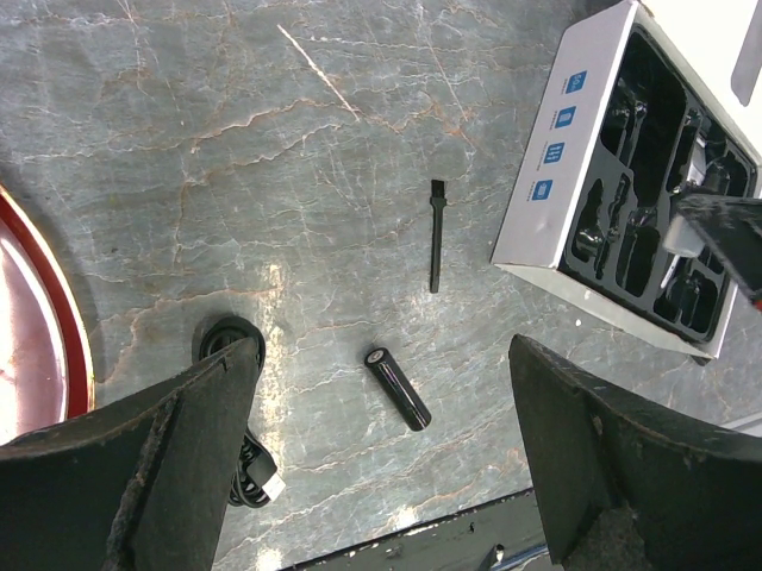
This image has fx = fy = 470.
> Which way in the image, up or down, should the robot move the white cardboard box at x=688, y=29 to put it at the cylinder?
down
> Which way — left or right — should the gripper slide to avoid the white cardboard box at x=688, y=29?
left
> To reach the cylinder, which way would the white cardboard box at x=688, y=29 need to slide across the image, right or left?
left
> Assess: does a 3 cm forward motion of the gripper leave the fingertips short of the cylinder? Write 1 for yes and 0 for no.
1
